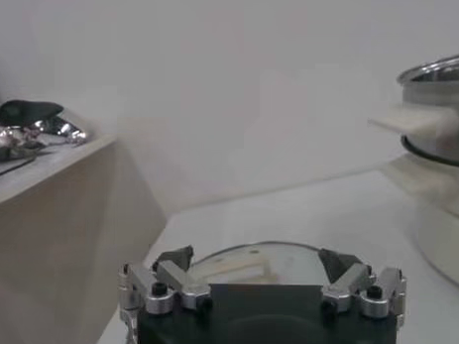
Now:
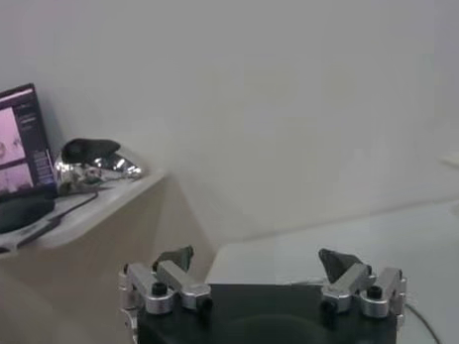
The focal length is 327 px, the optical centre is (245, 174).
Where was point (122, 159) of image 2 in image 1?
[66, 123]
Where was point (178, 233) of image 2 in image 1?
[129, 200]
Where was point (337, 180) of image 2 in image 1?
[287, 147]
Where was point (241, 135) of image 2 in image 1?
[191, 100]
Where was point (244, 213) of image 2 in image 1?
[196, 180]
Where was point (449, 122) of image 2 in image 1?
[394, 91]
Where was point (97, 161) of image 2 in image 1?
[38, 124]
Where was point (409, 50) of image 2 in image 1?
[359, 17]
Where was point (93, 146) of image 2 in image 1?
[32, 108]
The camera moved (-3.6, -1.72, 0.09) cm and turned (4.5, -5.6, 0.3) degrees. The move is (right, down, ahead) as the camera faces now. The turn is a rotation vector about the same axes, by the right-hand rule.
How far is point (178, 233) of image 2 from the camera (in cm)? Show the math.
In image 1: (129, 200)
Lens distortion: small
Without the rotation = (129, 200) rotated by (-4.5, 5.6, -0.3) degrees = (163, 225)
Disparity in x = 163 - 178 = -15 px
Pixels from centre = 163 - 245 = -82 px
Depth = (focal length * move right - pixels from centre * move ahead) / disparity = (327 * (-3.6) - (-82) * 0.09) / (-15) = (-1177.2 - (-7.38)) / (-15) = -1169.82 / (-15) = 78.0 cm
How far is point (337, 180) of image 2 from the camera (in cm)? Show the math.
In image 1: (287, 147)
Lens distortion: small
Without the rotation = (287, 147) rotated by (-4.5, 5.6, -0.3) degrees = (320, 172)
Disparity in x = 320 - 337 = -17 px
Pixels from centre = 320 - 245 = 75 px
Depth = (focal length * move right - pixels from centre * move ahead) / disparity = (327 * (-3.6) - 75 * 0.09) / (-17) = (-1177.2 - 6.75) / (-17) = -1183.95 / (-17) = 69.6 cm
